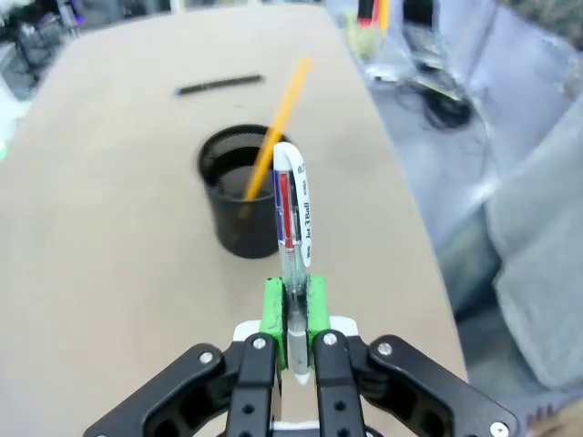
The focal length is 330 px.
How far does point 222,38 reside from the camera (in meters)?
0.526

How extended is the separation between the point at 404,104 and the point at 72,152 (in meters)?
1.844

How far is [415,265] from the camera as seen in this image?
12.73 inches

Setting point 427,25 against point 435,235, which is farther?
point 427,25

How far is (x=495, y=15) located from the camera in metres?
1.167

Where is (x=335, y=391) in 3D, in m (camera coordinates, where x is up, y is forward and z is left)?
(-0.044, 0.081, -0.012)

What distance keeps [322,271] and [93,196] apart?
0.928 feet

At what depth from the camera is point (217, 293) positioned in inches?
11.86

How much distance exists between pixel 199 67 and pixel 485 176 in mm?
1617

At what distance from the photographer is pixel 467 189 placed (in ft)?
4.965

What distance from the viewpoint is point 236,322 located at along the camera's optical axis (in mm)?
288

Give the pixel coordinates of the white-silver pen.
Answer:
(293, 209)

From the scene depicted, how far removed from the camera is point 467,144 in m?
1.681

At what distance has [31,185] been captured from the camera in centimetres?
35.6

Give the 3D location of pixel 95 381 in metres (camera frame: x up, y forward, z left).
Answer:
(-0.146, 0.248, 0.185)

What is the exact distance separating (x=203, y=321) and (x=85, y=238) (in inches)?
6.76

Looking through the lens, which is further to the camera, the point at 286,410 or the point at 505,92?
the point at 505,92

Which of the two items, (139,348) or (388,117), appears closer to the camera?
(139,348)
